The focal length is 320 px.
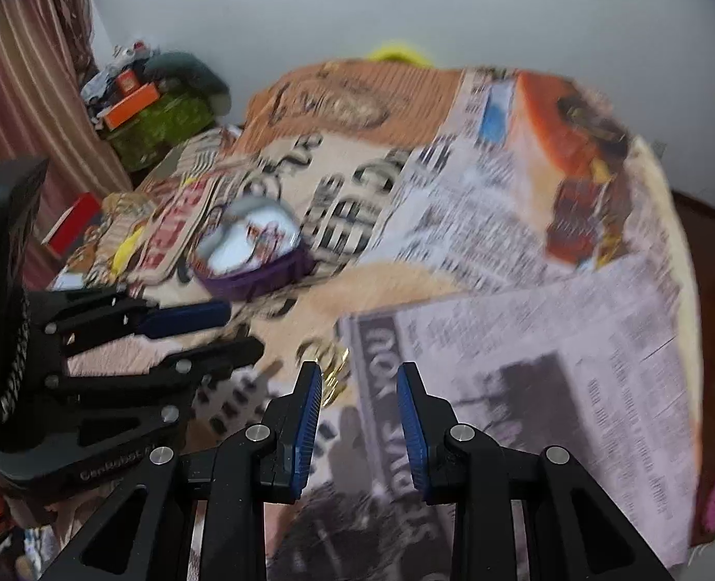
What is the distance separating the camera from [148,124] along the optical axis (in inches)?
44.23

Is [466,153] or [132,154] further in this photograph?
[132,154]

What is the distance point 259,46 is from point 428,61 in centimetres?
78.3

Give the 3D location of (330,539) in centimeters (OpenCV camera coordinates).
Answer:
(-1.2, 11.0, 10.9)

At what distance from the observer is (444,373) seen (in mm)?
176

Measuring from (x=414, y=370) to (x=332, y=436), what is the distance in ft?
0.213

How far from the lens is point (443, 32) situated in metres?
0.910

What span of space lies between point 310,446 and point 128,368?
0.213 metres

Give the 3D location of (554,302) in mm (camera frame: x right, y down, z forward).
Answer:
(152, 9, 212)

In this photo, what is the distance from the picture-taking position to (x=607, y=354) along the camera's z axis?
0.590ft

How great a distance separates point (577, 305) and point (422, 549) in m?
0.205

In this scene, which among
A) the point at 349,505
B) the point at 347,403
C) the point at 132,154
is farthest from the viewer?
the point at 132,154

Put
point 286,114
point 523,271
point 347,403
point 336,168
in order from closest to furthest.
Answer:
point 347,403
point 523,271
point 336,168
point 286,114

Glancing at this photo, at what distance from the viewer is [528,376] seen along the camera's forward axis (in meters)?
0.177

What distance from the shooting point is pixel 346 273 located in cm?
22.7

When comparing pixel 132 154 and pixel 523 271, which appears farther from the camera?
pixel 132 154

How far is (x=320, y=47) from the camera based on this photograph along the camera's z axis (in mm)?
1095

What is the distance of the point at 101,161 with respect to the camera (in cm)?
123.8

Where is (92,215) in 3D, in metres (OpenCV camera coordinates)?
(-1.045, -0.299, 0.915)

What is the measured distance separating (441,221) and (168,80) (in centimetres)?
160.5

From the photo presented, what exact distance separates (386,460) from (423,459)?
76 millimetres

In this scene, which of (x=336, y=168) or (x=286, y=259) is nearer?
(x=286, y=259)

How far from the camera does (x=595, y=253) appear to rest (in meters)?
0.234
